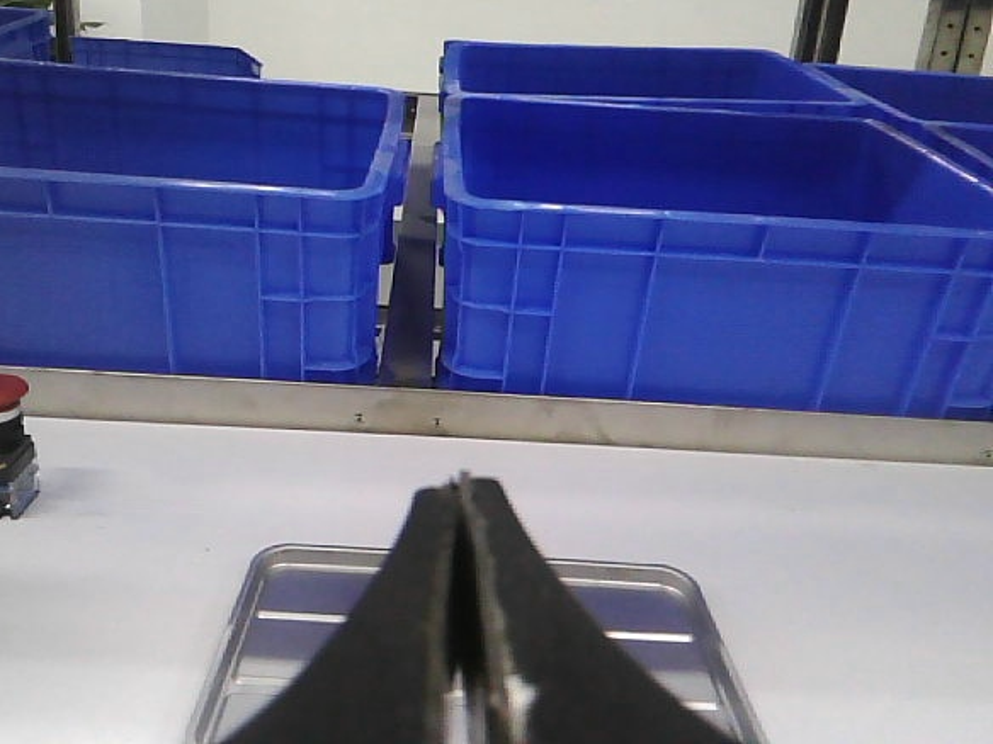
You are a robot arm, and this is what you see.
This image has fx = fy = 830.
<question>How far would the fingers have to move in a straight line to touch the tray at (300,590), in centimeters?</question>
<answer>33.7 cm</answer>
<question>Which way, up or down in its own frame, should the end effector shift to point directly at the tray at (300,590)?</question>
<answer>down</answer>
